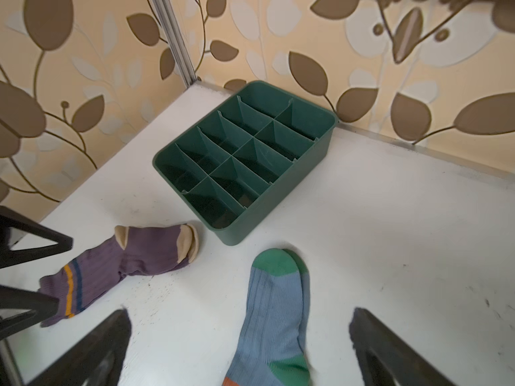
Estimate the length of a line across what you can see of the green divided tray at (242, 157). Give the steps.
True size ≈ 30.5 cm
Edges: (189, 206), (299, 97)
Apparent size = √((299 - 189)² + (206 - 97)²) = 155 px
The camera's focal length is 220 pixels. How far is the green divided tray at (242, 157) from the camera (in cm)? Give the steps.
Distance from the camera = focal length × true size / apparent size = 220 × 30.5 / 155 = 43.3 cm
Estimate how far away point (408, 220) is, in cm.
37.4
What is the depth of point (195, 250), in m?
0.396
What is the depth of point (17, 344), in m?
0.392
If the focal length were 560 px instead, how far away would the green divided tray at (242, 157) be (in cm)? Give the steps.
Distance from the camera = focal length × true size / apparent size = 560 × 30.5 / 155 = 110.2 cm
